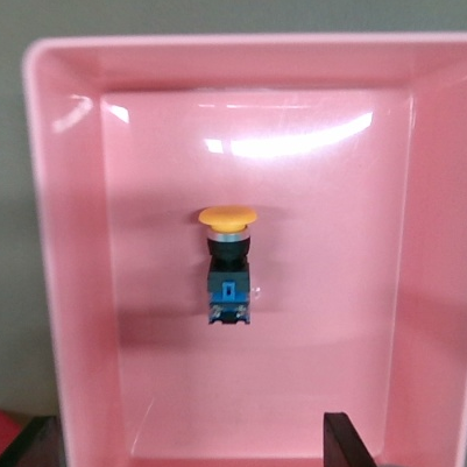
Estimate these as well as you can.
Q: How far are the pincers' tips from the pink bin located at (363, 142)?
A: 23.6cm
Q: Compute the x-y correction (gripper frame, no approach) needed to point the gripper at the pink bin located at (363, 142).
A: 11.3cm to the right and 12.2cm up
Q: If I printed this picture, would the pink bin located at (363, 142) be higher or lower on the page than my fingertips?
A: higher
